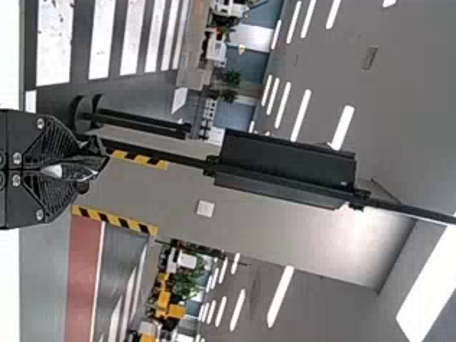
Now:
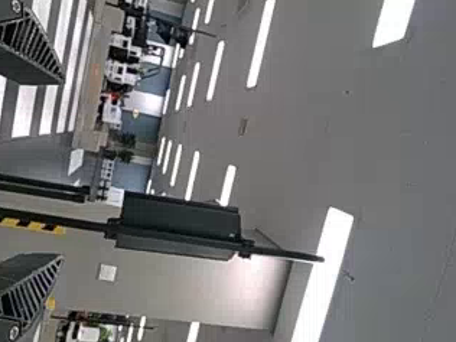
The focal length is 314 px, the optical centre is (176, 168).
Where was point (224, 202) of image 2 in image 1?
[336, 146]
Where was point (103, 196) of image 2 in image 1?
[204, 136]
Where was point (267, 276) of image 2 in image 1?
[382, 232]
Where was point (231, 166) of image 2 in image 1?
[348, 107]
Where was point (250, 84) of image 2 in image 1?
[387, 2]
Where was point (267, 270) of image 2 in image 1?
[383, 225]
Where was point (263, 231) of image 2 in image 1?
[379, 182]
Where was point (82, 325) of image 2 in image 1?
[182, 252]
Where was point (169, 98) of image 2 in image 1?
[280, 30]
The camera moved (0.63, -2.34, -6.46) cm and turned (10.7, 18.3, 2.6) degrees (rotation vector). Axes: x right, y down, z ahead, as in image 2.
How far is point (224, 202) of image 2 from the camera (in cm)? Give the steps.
Same point in image 1: (336, 146)
Lens distortion: small
Corrected for the turn = (336, 146) rotated by (-10.7, -18.3, -2.6) degrees = (224, 200)
Disparity in y = 200 - 202 = -2 px, too small to triangulate
Estimated depth ≈ 442.1 cm
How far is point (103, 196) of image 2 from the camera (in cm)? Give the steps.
Same point in image 1: (204, 136)
Lens distortion: small
Corrected for the turn = (204, 136) rotated by (-10.7, -18.3, -2.6) degrees = (102, 196)
Disparity in x = 102 - 103 = -1 px, too small to triangulate
Estimated depth ≈ 1002.1 cm
